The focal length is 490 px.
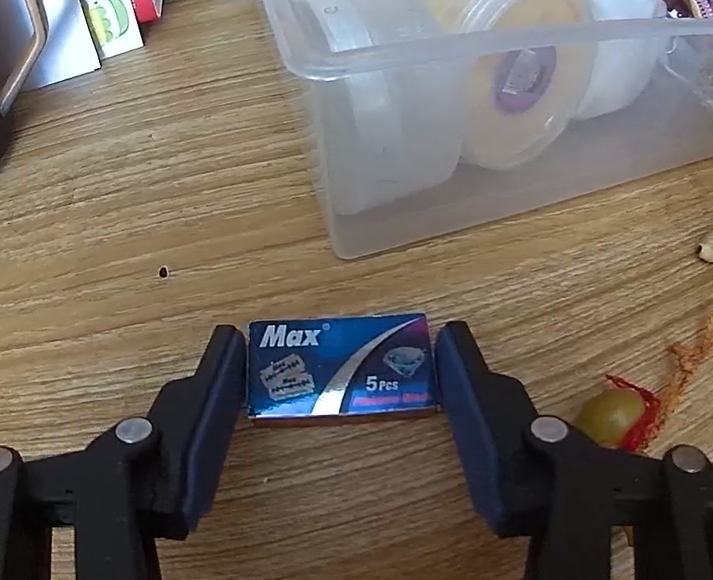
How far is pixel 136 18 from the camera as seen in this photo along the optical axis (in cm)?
19.4

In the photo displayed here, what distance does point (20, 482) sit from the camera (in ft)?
0.213

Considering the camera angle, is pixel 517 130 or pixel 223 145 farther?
pixel 223 145

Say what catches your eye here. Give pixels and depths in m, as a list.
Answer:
- blue razor-blade box [344,369]: 0.121 m
- wooden bench [43,178]: 0.162 m

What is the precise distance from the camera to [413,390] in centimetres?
11.9

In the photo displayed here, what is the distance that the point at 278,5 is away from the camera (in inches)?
3.58

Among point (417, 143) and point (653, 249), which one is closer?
point (417, 143)

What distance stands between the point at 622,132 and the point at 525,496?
0.377 feet

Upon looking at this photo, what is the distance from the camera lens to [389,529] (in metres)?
0.108

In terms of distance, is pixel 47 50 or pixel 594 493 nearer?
pixel 594 493

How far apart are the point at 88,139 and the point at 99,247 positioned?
60 mm

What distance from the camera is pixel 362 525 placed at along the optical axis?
0.357ft

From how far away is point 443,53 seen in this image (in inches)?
3.28

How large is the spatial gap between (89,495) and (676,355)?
0.155 m

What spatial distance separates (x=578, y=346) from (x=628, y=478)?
0.215ft

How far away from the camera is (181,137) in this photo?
0.568 ft

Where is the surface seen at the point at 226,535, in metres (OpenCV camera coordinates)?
(-0.031, 0.061, 0.106)

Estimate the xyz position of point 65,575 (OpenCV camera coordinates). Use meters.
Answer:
(-0.074, 0.079, 0.096)
